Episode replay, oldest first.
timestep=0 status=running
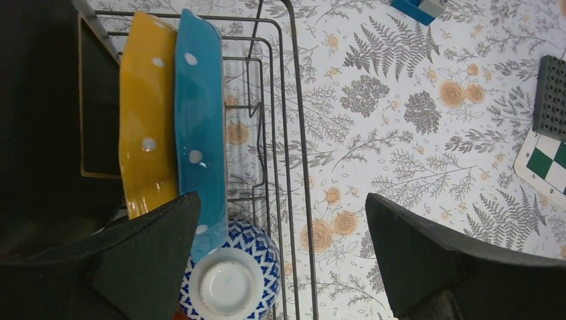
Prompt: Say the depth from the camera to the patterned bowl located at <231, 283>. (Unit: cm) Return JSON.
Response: {"result_cm": 26.0}

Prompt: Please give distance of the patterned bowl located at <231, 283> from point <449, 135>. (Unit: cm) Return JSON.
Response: {"result_cm": 35.5}

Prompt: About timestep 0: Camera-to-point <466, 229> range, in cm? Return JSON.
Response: {"result_cm": 39.8}

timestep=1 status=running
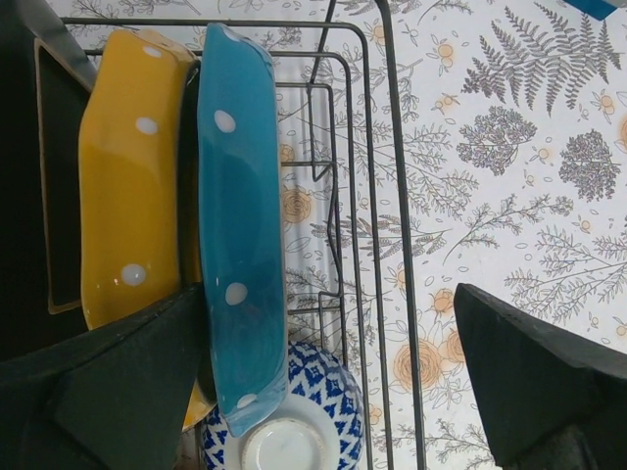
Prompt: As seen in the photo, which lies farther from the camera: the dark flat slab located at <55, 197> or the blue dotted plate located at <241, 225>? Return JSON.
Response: {"result": "dark flat slab"}

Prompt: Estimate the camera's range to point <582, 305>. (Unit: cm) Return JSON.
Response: {"result_cm": 34.7}

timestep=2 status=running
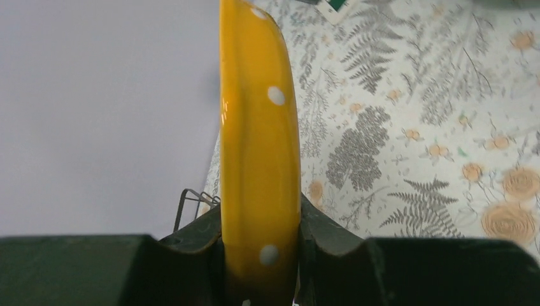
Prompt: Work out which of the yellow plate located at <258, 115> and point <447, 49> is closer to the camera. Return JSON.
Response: {"result": "yellow plate located at <258, 115>"}

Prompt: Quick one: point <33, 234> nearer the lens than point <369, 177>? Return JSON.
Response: {"result": false}

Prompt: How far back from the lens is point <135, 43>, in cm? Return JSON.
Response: {"result_cm": 54.9}

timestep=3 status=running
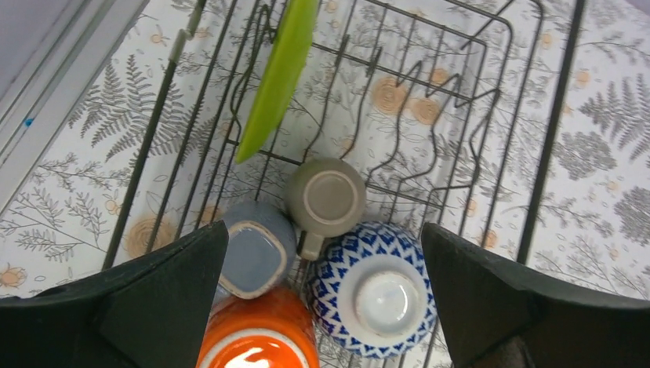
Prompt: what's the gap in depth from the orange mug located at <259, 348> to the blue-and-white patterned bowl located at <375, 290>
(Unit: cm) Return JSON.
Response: {"result_cm": 4.3}

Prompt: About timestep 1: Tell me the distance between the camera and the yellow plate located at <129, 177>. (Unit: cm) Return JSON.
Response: {"result_cm": 12.8}

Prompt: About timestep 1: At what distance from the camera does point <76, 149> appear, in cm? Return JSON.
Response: {"result_cm": 18.3}

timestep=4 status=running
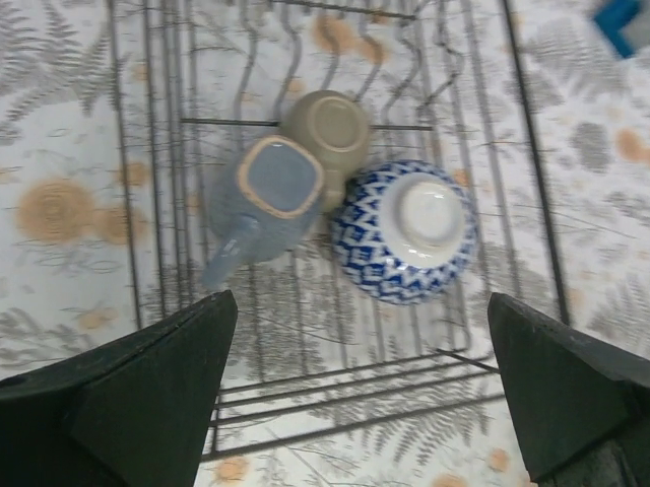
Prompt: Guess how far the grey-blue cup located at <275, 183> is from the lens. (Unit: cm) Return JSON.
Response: {"result_cm": 23.5}

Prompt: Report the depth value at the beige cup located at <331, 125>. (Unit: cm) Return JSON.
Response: {"result_cm": 29.3}

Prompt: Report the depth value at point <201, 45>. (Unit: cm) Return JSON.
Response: {"result_cm": 36.2}

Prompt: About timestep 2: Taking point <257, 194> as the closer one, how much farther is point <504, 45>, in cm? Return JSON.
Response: {"result_cm": 20.3}

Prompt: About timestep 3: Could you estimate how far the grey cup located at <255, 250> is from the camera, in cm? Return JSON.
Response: {"result_cm": 20.4}

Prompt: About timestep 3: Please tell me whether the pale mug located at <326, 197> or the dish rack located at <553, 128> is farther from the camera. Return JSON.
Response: {"result": "dish rack"}

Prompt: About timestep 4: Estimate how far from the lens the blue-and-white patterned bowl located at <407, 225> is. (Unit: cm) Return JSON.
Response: {"result_cm": 29.1}

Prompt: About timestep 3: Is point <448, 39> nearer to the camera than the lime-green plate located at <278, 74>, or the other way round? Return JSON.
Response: {"result": "lime-green plate located at <278, 74>"}

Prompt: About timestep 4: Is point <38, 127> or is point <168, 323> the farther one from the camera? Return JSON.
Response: {"result": "point <38, 127>"}

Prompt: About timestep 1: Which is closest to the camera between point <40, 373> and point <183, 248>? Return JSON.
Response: {"result": "point <40, 373>"}

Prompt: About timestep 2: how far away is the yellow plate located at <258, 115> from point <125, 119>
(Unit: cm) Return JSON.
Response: {"result_cm": 58.1}

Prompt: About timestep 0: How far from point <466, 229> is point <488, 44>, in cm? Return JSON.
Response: {"result_cm": 28.7}

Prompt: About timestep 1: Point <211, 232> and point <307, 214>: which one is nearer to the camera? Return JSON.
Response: {"result": "point <211, 232>"}

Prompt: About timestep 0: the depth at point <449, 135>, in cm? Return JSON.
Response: {"result_cm": 40.9}

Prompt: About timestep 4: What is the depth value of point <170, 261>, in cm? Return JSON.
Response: {"result_cm": 32.5}

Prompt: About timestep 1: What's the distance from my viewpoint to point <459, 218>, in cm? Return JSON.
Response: {"result_cm": 34.2}

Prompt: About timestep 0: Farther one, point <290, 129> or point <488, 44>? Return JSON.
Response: {"result": "point <488, 44>"}

